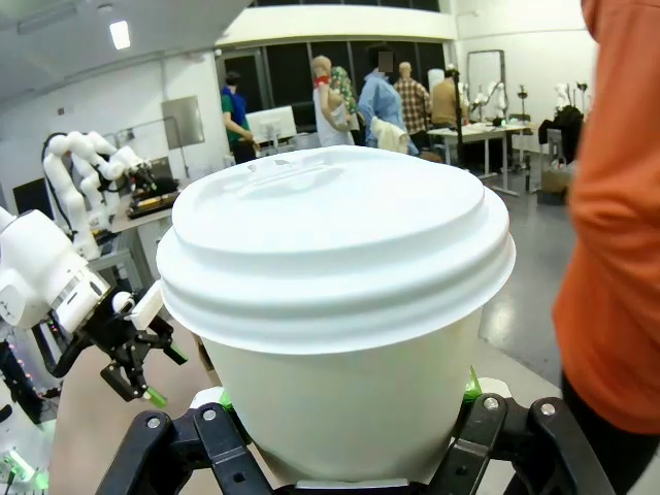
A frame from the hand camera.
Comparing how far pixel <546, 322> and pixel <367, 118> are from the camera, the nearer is pixel <546, 322>.
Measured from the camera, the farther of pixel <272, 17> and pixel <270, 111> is pixel <272, 17>.
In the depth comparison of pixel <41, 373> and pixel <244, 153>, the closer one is pixel <41, 373>.
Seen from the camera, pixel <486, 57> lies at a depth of 6.32 m.
